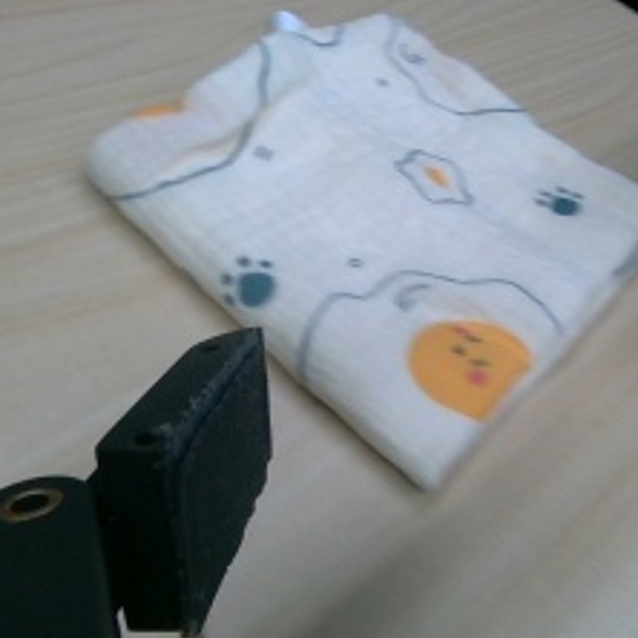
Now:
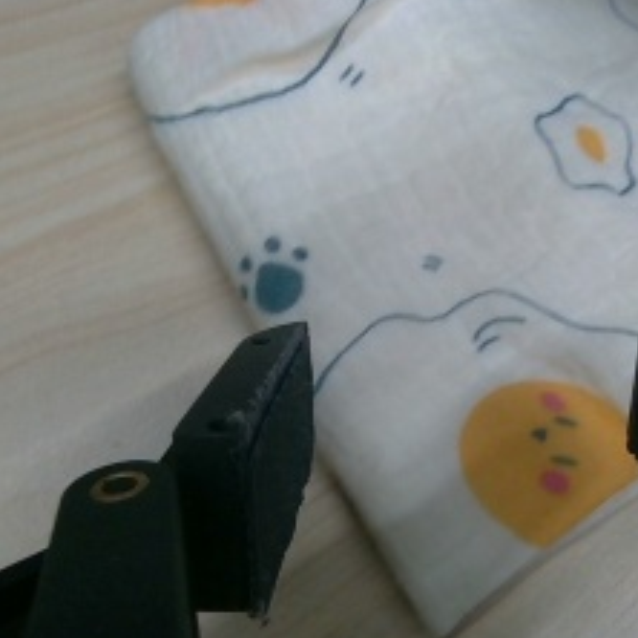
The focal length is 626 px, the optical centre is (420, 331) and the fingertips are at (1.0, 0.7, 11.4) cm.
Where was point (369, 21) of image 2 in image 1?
[268, 117]
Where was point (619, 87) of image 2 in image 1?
[443, 143]
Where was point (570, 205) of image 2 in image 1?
[435, 213]
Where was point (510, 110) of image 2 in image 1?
[378, 161]
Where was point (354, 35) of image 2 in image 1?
[260, 127]
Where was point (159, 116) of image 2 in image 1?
[127, 194]
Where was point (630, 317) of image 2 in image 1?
[495, 271]
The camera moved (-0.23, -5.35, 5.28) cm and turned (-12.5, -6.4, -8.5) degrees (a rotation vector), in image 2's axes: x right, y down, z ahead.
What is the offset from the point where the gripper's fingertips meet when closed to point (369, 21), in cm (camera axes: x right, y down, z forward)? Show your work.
Same point in image 1: (268, 117)
Lens distortion: small
Without the rotation = (268, 117) rotated by (12.5, 6.4, 8.5) degrees = (375, -62)
Shift in y = -62 - 21 = -83 px
Pixels from centre = -62 - 331 = -393 px
Depth = (focal length · move down - pixels from centre · move ahead) / shift = (626 · (-5.35) - (-393) · 5.28) / (-83) = (-3349.1 - (-2075.04)) / (-83) = -1274.06 / (-83) = 15.4 cm
Right of the camera = (x - centre x) · depth / focal length = (369 - 420) · 15.4 / 626 = -1.3 cm
Down from the camera = (y - centre y) · depth / focal length = (21 - 331) · 15.4 / 626 = -7.6 cm
Offset = (right, down, depth) - fingertips = (-1.3, -7.6, 15.4) - (1.0, 0.7, 11.4) = (-2.3, -8.3, 4.0) cm
Between the fingers? no
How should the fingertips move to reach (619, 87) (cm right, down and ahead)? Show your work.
Same point in image 1: (443, 143)
Lens distortion: small
Without the rotation = (443, 143) rotated by (12.5, 6.4, 8.5) degrees = (561, -11)
Shift in y = -11 - 87 = -98 px
Pixels from centre = -11 - 331 = -342 px
Depth = (focal length · move down - pixels from centre · move ahead) / shift = (626 · (-5.35) - (-342) · 5.28) / (-98) = (-3349.1 - (-1805.76)) / (-98) = -1543.34 / (-98) = 15.7 cm
Right of the camera = (x - centre x) · depth / focal length = (619 - 420) · 15.7 / 626 = 5.0 cm
Down from the camera = (y - centre y) · depth / focal length = (87 - 331) · 15.7 / 626 = -6.1 cm
Offset = (right, down, depth) - fingertips = (5.0, -6.1, 15.7) - (1.0, 0.7, 11.4) = (4.0, -6.8, 4.3) cm
Between the fingers? no
